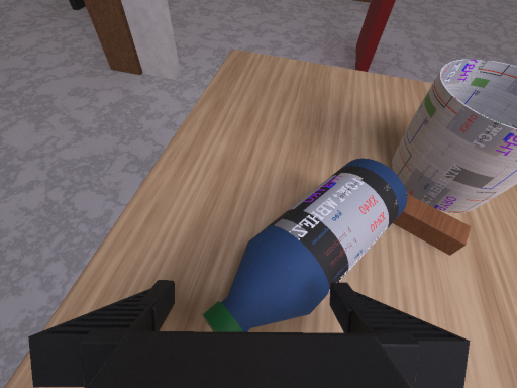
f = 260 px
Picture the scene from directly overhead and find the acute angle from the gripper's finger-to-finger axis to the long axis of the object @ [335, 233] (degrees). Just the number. 43
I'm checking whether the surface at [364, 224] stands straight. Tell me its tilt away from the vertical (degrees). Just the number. 52
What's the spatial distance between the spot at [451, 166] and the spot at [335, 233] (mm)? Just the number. 145
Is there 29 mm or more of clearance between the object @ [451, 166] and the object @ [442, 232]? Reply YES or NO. NO.
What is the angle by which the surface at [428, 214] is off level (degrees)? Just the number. 0
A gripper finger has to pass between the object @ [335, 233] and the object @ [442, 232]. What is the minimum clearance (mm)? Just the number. 11
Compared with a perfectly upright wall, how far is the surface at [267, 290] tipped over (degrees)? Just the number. 57
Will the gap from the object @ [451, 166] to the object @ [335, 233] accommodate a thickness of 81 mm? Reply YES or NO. NO.
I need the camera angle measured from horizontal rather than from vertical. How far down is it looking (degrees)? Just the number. 53
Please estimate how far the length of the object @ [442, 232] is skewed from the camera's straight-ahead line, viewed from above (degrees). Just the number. 57
